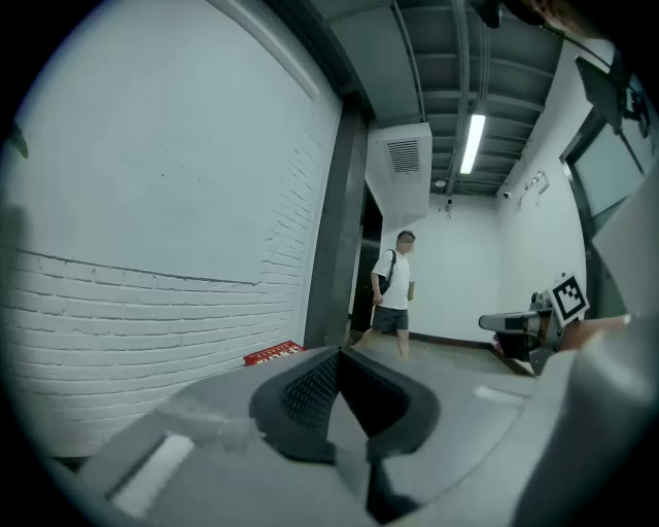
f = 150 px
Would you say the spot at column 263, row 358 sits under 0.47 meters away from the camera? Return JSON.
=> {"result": false}
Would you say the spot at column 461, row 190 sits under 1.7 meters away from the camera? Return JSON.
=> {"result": false}
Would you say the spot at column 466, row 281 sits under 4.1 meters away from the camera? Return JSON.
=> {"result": true}
